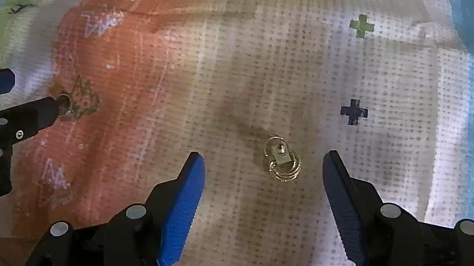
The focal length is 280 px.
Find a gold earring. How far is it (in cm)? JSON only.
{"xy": [282, 162], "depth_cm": 15.0}
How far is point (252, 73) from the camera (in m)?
0.170
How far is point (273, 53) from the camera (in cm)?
17.3
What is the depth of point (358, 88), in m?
0.162
